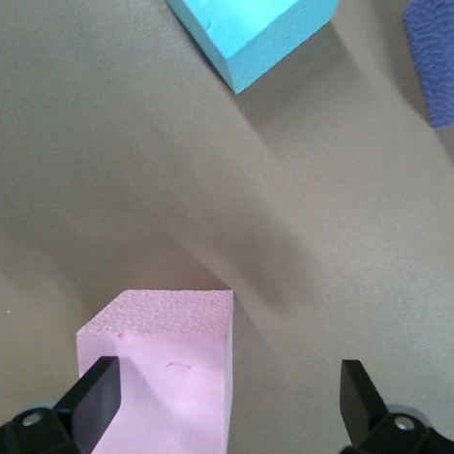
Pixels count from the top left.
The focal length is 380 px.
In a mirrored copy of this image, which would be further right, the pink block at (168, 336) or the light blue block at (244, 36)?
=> the pink block
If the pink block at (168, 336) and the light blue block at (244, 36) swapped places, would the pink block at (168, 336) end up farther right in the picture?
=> yes
